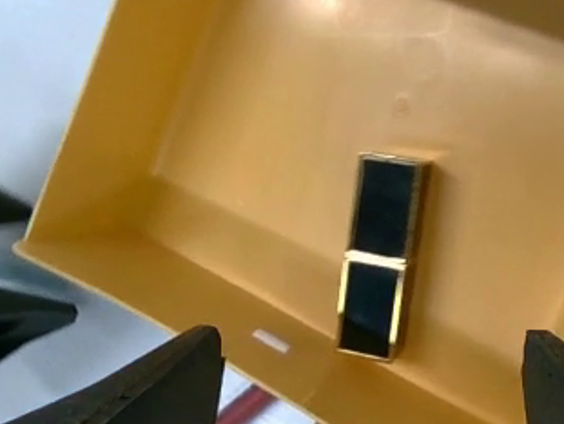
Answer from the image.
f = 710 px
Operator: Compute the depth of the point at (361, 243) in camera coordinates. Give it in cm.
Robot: about 25.3cm
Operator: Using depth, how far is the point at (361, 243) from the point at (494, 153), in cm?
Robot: about 5.8cm
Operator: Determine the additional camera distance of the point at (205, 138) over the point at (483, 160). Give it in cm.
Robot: about 4.9cm
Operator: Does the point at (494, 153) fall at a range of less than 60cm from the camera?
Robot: yes
